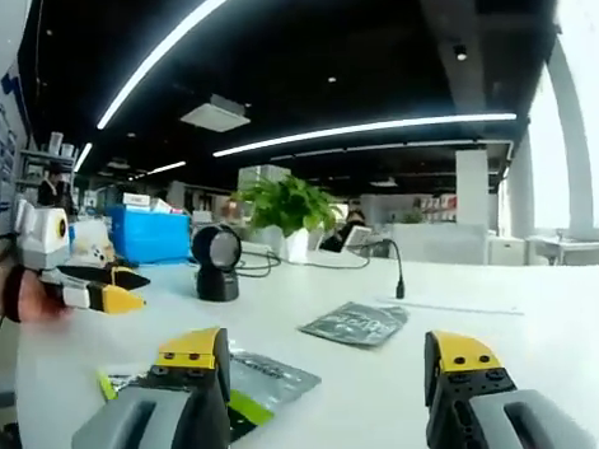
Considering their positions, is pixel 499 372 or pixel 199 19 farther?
pixel 199 19

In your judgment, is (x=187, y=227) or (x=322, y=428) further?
(x=187, y=227)

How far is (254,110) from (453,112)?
3.13 metres

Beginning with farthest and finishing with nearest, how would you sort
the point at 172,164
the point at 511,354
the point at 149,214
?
the point at 172,164 → the point at 149,214 → the point at 511,354

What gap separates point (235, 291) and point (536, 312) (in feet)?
1.78

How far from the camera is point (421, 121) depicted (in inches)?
142.76

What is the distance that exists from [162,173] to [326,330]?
6.53 m

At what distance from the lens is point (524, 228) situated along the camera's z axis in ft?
10.94

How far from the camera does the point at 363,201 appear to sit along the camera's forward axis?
5.55 m

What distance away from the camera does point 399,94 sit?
3171mm

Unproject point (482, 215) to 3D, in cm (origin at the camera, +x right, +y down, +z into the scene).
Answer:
(351.5, -11.8, 435.6)

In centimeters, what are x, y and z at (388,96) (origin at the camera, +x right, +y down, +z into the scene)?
(118.6, -176.3, 325.4)

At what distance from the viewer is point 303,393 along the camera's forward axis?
19.6cm

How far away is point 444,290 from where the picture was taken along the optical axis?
1.760 feet

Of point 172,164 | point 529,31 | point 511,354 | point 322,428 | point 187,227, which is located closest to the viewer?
point 322,428

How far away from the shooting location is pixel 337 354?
0.928 ft

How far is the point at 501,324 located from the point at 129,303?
48.7cm

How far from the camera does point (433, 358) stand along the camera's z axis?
0.284ft

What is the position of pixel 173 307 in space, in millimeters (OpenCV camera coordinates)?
(-210, 137, 397)

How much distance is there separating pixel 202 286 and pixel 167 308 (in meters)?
0.09

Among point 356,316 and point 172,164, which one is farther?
point 172,164

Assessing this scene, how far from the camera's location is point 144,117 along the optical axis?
4.18m

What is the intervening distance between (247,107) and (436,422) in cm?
446.9
